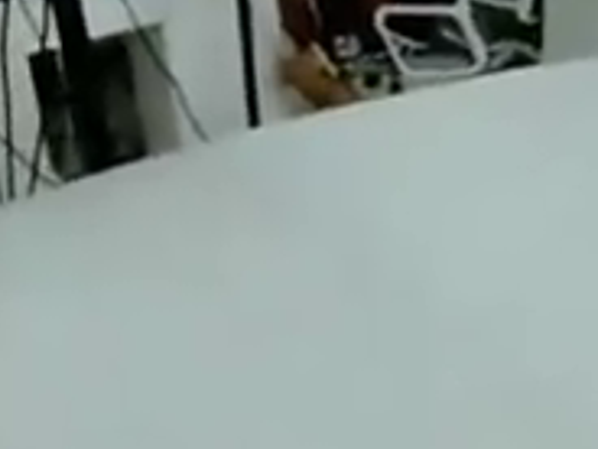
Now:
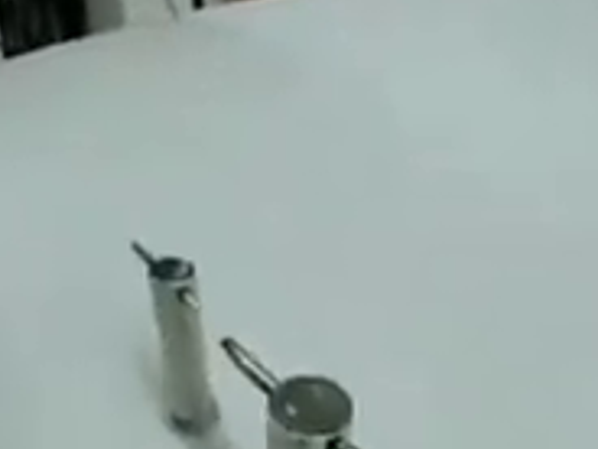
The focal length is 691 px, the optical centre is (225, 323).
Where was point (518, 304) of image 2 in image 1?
out of view
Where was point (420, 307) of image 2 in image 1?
out of view
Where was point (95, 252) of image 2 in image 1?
out of view
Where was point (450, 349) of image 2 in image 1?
out of view
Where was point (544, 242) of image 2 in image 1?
out of view
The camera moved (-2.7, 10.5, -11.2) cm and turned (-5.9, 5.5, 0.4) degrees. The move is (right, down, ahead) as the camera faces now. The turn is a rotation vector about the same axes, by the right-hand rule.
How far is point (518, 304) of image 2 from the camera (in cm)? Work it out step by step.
Same point in image 1: out of view, so can't triangulate
Depth: about 27.4 cm
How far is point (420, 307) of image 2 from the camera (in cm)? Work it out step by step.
Same point in image 1: out of view, so can't triangulate
Depth: about 27.5 cm
